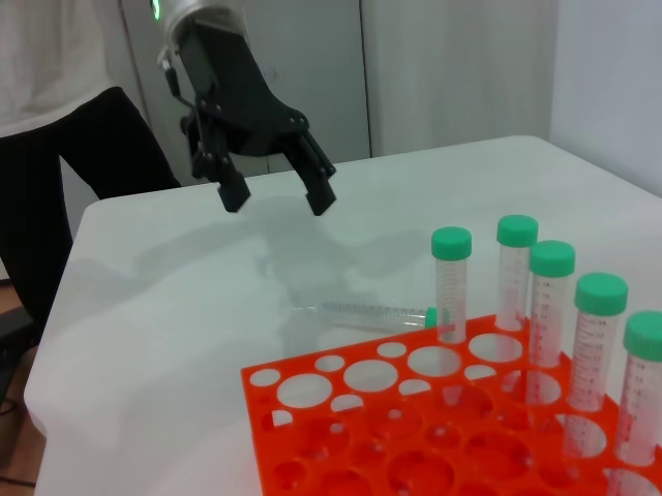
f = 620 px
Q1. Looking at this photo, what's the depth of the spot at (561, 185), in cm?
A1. Roughly 76.5 cm.

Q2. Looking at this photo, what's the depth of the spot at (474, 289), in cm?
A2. Roughly 55.5 cm.

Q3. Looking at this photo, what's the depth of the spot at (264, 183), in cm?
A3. Roughly 83.0 cm.

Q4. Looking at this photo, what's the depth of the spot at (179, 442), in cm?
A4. Roughly 40.4 cm.

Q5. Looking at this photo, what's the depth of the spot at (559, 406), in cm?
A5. Roughly 31.8 cm.

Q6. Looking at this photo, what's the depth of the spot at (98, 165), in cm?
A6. Roughly 138.2 cm.

